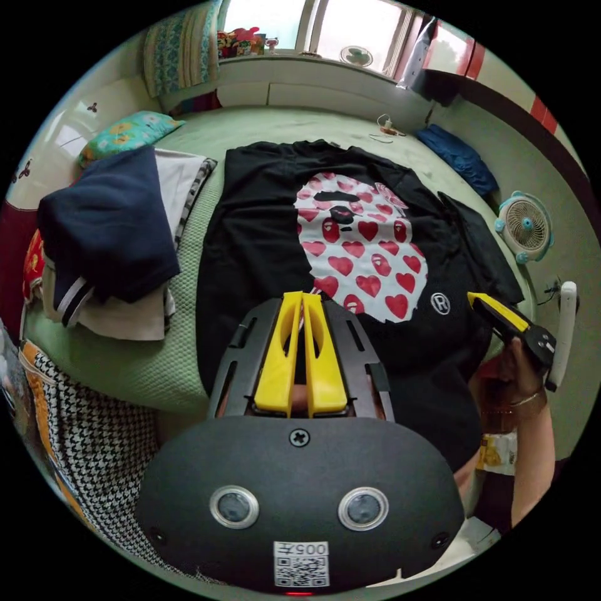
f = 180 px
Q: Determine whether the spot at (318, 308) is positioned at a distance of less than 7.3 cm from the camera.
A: No
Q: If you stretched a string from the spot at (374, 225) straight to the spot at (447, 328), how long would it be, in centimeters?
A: 24.2 cm
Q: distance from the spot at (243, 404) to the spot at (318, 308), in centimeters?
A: 7.0 cm
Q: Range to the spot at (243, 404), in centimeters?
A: 6.0 cm
